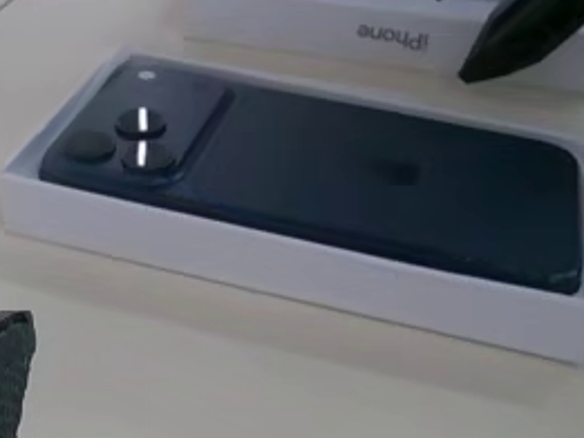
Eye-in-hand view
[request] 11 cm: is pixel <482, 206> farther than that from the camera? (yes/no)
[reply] Yes
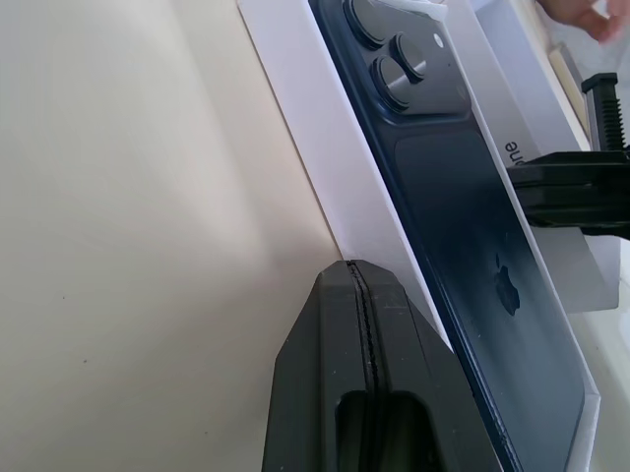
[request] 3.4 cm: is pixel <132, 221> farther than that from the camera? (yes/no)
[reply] Yes
